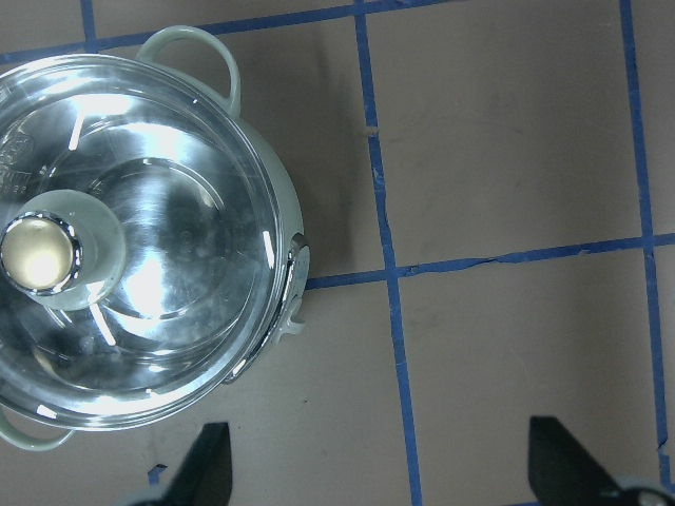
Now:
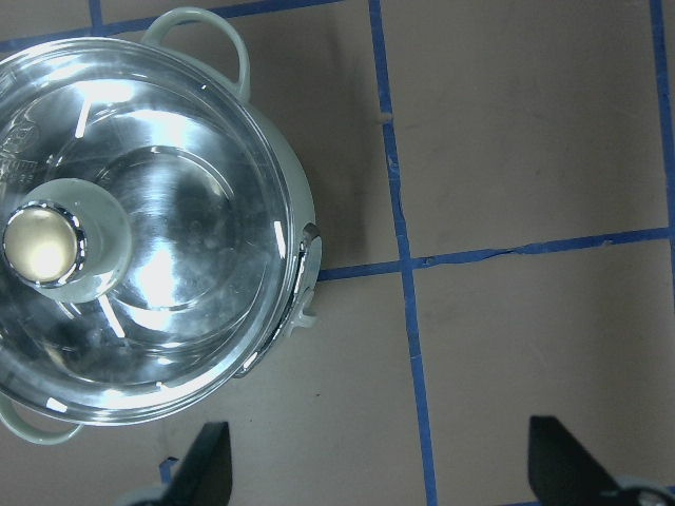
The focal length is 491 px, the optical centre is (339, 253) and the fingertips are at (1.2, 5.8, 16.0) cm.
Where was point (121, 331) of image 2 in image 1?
[112, 339]
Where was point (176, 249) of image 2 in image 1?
[167, 258]
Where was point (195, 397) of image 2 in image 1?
[184, 403]
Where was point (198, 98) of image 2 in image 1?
[190, 112]
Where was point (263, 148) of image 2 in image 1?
[252, 160]
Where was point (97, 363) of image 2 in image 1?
[89, 370]
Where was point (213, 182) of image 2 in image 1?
[204, 193]
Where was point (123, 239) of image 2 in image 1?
[117, 248]
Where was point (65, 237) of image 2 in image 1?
[61, 246]
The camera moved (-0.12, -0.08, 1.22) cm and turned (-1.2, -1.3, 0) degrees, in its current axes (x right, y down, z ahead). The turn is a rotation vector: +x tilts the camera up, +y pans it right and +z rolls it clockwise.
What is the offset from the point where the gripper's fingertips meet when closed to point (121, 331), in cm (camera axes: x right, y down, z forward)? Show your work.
Same point in image 1: (112, 339)
Lens distortion: small
Corrected for the turn = (112, 339) rotated by (1.2, 1.3, 0) degrees = (126, 328)
Disparity in x = 126 − 121 = 5 px, too small to triangulate
Estimated depth ≈ 33.6 cm
Right of the camera = (x − centre x) × depth / focal length = (121 − 339) × 33.6 / 491 = -14.9 cm
Down from the camera = (y − centre y) × depth / focal length = (331 − 253) × 33.6 / 491 = 5.3 cm
Offset = (right, down, depth) − fingertips = (-14.9, 5.3, 33.6) − (1.2, 5.8, 16.0) = (-16.1, -0.5, 17.6) cm
Is that point where the fingertips would close? no
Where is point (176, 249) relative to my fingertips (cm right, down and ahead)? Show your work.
Same point in image 1: (167, 258)
Lens distortion: small
Corrected for the turn = (167, 258) rotated by (1.2, 1.3, 0) degrees = (179, 248)
Disparity in x = 179 − 176 = 3 px, too small to triangulate
Estimated depth ≈ 34.1 cm
Right of the camera = (x − centre x) × depth / focal length = (176 − 339) × 34.1 / 491 = -11.3 cm
Down from the camera = (y − centre y) × depth / focal length = (249 − 253) × 34.1 / 491 = -0.3 cm
Offset = (right, down, depth) − fingertips = (-11.3, -0.3, 34.1) − (1.2, 5.8, 16.0) = (-12.5, -6.1, 18.1) cm
Is that point where the fingertips would close? no
